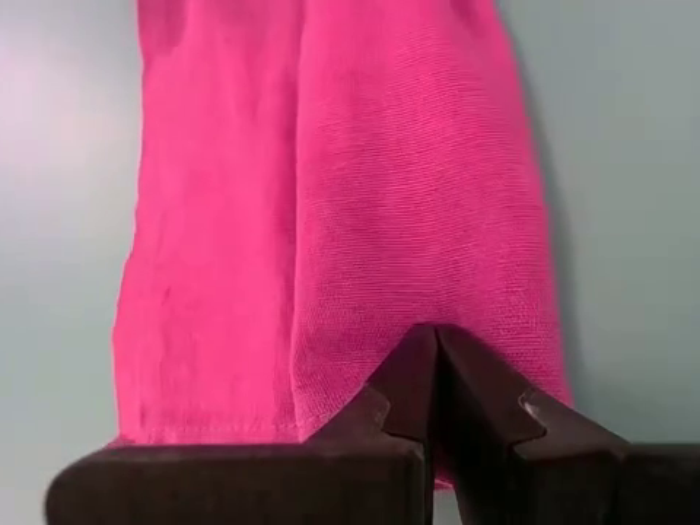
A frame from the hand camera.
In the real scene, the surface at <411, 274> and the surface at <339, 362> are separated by 1.1 inches, point to point.
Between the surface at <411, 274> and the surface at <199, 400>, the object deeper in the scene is the surface at <199, 400>.
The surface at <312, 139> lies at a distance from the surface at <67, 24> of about 4.9 inches.
